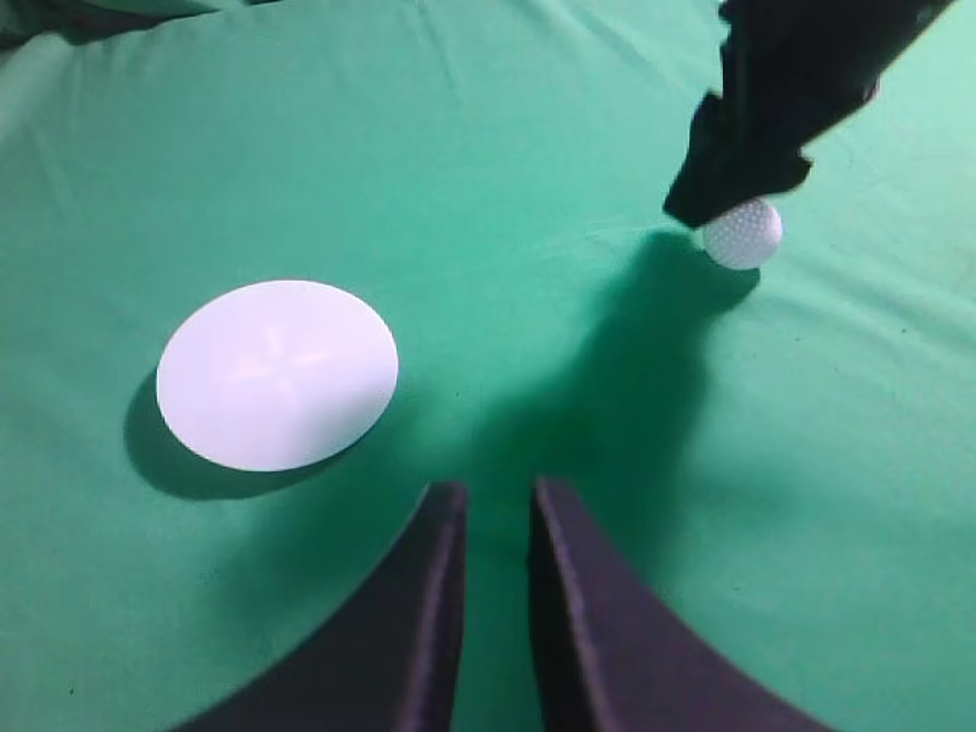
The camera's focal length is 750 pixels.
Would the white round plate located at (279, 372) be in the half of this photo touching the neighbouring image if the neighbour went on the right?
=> no
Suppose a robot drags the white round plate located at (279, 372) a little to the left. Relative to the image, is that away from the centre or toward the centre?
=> away from the centre
